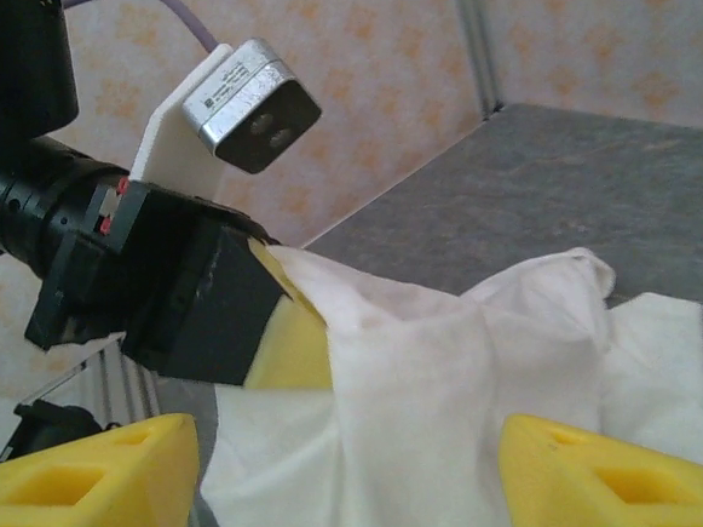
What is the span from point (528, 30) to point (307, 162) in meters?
0.391

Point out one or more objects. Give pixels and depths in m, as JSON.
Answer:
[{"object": "hanging shirt", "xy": [441, 384], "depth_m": 0.155}]

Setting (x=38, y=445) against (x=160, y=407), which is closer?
(x=38, y=445)

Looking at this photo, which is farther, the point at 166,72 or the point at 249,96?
the point at 166,72

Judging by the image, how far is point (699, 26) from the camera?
51.7 centimetres

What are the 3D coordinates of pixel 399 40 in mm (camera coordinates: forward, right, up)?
(739, 76, 351)

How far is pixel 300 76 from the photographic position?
0.685 meters

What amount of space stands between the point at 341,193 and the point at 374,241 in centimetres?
18.2

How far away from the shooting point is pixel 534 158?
2.136 feet

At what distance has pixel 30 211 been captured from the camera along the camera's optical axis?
0.184m

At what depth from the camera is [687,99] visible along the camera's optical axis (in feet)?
1.874

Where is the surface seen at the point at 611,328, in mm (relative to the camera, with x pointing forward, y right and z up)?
(371, 204, -51)

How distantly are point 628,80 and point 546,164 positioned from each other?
153 millimetres

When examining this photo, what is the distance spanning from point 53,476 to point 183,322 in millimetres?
103

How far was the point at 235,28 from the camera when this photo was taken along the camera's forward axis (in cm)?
61.8

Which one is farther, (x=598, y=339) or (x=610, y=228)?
(x=610, y=228)

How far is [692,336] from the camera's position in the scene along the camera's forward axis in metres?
0.364

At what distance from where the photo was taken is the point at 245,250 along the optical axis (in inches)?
6.57
